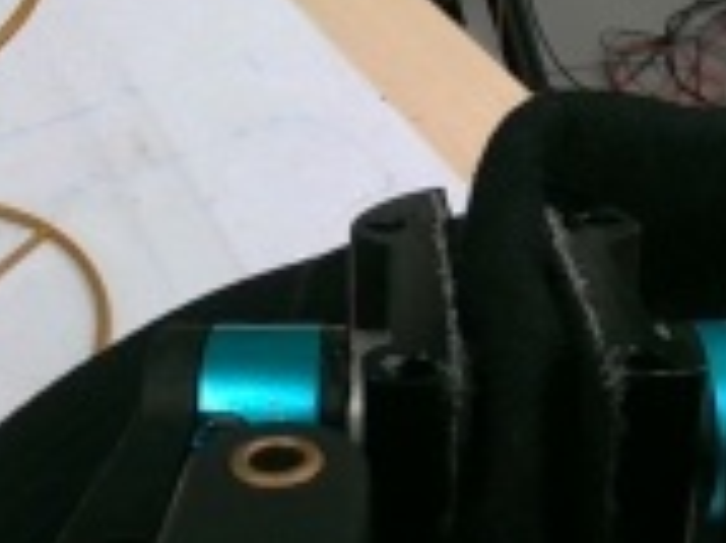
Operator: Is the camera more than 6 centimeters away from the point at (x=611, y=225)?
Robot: yep
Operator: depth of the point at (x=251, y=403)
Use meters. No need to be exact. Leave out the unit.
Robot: 0.09
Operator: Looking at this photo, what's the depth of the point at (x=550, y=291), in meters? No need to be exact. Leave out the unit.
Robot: 0.10
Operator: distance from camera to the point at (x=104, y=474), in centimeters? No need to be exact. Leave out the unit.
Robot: 8
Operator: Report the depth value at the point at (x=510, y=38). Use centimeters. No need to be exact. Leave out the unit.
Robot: 156
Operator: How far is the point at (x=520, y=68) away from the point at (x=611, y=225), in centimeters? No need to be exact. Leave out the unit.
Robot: 150
